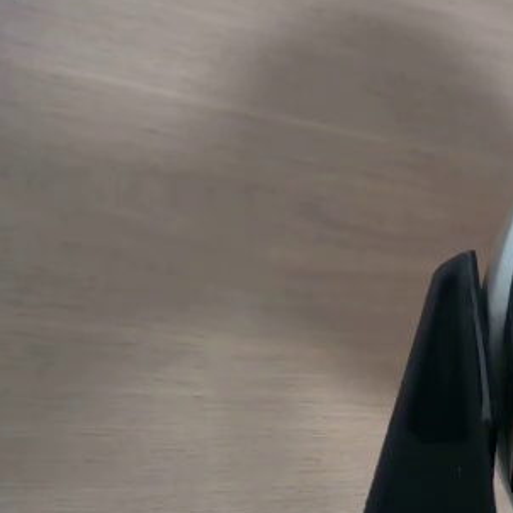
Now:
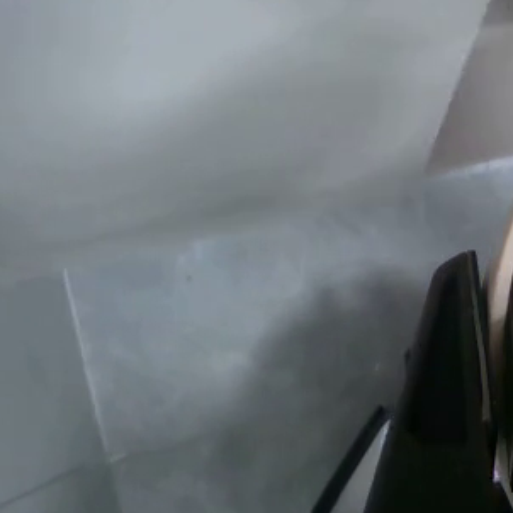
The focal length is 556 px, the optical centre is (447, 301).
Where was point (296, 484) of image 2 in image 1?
out of view
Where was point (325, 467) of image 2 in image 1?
out of view
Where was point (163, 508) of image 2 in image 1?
out of view
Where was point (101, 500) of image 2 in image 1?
out of view
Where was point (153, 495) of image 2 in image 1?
out of view
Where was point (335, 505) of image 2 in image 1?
out of view
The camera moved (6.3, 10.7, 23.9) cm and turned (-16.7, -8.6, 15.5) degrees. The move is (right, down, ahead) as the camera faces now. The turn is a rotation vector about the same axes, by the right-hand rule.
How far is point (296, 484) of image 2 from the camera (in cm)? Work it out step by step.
In image 1: out of view, so can't triangulate
Estimated depth ≈ 70.0 cm
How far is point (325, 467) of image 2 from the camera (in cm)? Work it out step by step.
In image 1: out of view, so can't triangulate
Estimated depth ≈ 70.8 cm
